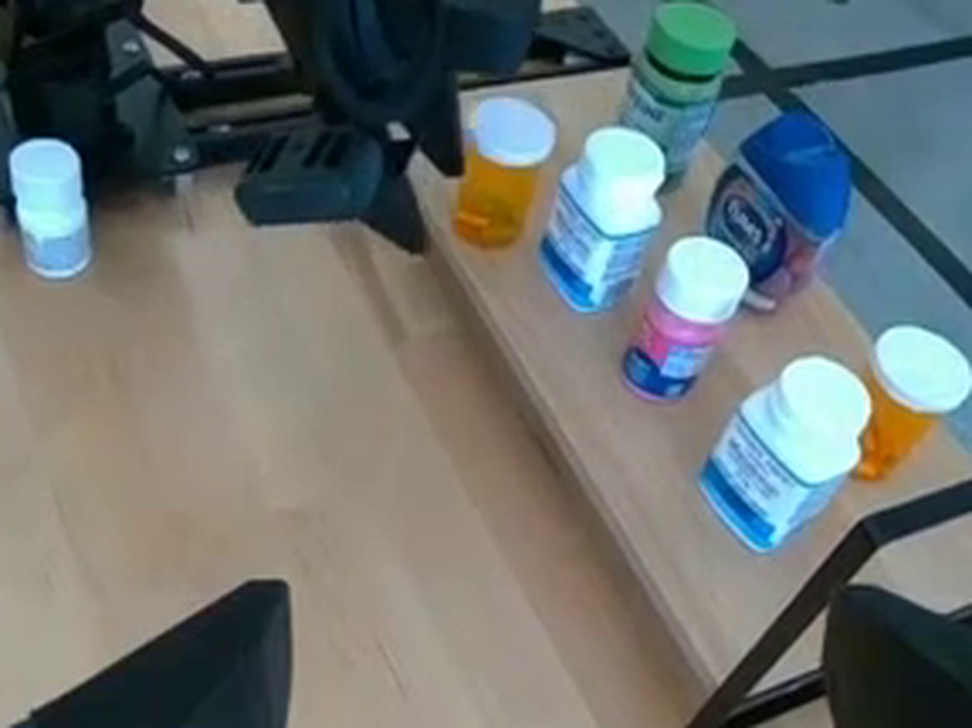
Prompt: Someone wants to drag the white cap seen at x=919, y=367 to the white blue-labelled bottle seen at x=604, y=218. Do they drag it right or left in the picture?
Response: left

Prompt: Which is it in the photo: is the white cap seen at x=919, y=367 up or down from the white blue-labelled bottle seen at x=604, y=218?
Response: down

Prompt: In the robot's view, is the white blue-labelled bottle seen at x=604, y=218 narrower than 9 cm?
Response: yes

